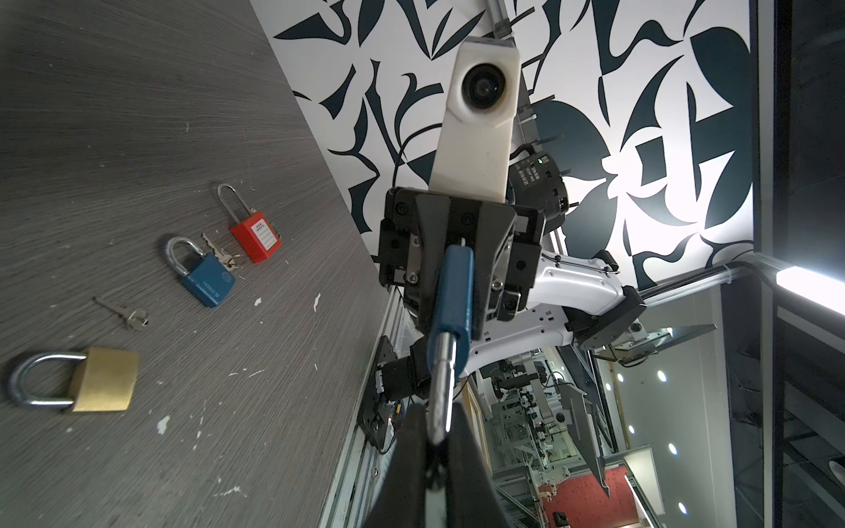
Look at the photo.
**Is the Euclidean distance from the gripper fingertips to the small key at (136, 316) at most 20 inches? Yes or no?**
yes

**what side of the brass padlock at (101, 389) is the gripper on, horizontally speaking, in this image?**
right

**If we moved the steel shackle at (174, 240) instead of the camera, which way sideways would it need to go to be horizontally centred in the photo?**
right

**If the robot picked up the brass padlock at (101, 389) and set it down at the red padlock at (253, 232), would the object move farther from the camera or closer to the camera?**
farther

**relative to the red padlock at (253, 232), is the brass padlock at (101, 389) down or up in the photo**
down

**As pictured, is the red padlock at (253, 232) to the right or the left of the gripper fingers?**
left

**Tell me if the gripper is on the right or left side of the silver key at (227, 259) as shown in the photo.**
right

